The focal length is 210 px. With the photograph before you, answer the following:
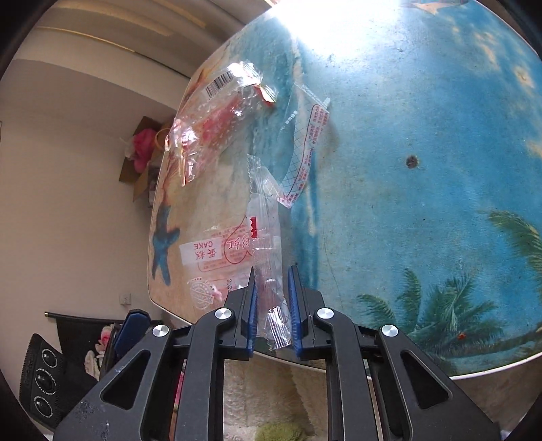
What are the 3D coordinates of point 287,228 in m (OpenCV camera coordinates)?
(0.008, 0.003, 0.142)

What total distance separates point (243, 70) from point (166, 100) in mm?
1050

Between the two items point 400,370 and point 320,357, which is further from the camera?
point 320,357

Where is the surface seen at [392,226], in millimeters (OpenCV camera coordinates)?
(61, 1, 98)

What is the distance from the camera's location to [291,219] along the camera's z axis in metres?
0.14

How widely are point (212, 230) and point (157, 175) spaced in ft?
3.81

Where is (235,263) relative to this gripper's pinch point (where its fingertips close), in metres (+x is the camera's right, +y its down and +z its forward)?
(-0.035, -0.003, 0.041)

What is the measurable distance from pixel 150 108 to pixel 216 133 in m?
1.10

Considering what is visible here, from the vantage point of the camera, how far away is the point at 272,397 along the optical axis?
14.4 centimetres

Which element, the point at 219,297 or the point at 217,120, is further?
the point at 217,120

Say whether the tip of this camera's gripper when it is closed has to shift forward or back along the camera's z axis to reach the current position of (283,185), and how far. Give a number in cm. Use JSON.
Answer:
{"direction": "forward", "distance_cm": 2.2}

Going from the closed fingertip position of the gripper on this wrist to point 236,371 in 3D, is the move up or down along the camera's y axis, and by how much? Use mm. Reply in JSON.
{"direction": "down", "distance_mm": 114}

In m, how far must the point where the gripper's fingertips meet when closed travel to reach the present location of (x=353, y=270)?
0.05

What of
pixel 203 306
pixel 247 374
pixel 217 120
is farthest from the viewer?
pixel 217 120

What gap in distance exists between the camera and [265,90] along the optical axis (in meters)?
0.19

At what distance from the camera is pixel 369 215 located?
0.352ft

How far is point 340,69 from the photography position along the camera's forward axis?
134 millimetres

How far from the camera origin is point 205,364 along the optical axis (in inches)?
2.04

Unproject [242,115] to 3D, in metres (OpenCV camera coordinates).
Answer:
(-0.038, -0.118, 0.203)

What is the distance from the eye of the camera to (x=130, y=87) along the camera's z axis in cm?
72.4

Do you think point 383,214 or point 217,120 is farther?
point 217,120

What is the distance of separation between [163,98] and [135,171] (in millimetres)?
600

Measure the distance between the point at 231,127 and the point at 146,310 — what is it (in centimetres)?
161.9

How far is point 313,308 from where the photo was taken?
86mm

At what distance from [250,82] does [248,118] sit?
44mm

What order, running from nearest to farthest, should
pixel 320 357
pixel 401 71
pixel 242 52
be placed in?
pixel 320 357 < pixel 401 71 < pixel 242 52

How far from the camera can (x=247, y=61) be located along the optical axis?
243mm
